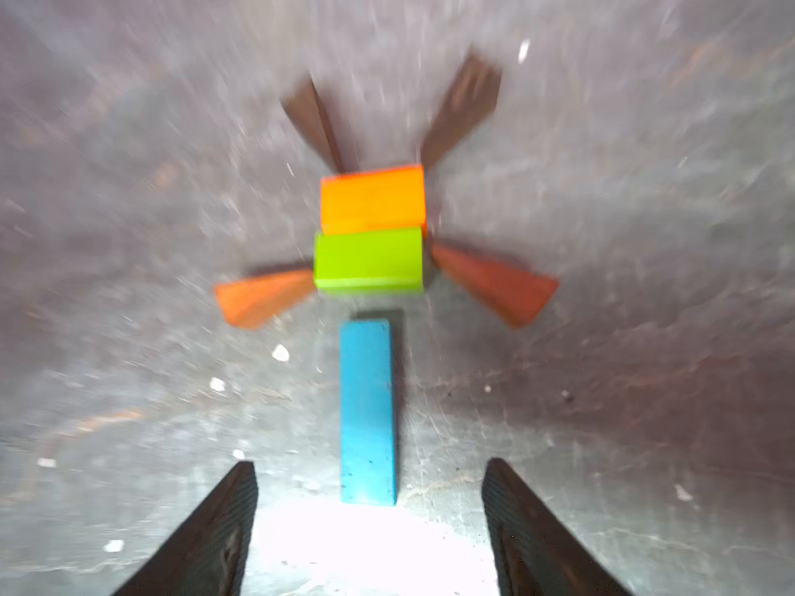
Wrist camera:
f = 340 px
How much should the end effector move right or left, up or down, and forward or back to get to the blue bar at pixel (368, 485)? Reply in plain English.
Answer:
0 cm to the right, 8 cm down and 5 cm forward to reach the blue bar.
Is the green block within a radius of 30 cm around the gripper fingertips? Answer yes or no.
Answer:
yes
